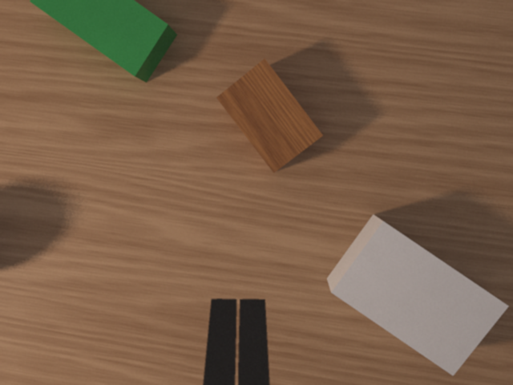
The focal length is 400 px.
(1) The block at x=115, y=30, left or right of the fingertips, and how much in cm? No need to be exact.
Solution: 6 centimeters left
(2) Find: distance between gripper tips and the block at x=269, y=115. Measure in cm. No need to be exact.
Solution: 11 centimeters
(3) How long is a straight line from the fingertips to the block at x=414, y=295 in cm? No need to be exact.
Solution: 11 centimeters
(4) Sideways distance, fingertips to the surface at x=182, y=233 in cm? No need to be exact.
Solution: 3 centimeters left
